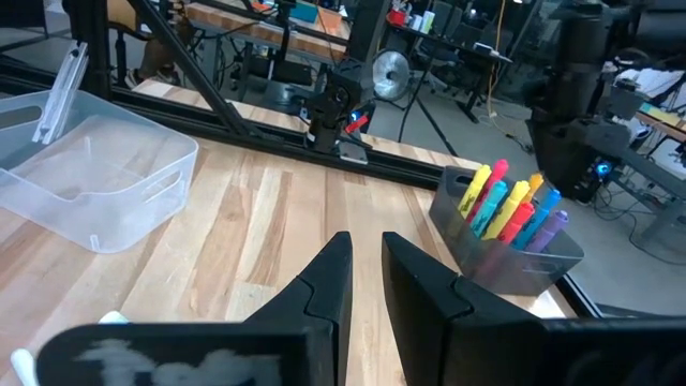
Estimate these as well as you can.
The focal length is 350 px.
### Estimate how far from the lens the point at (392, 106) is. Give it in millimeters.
About 3895 mm.

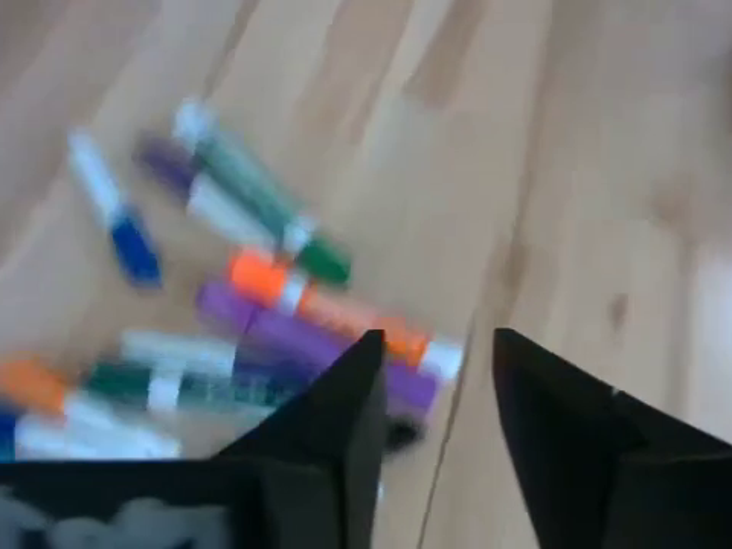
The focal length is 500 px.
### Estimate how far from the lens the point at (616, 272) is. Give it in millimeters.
About 283 mm.

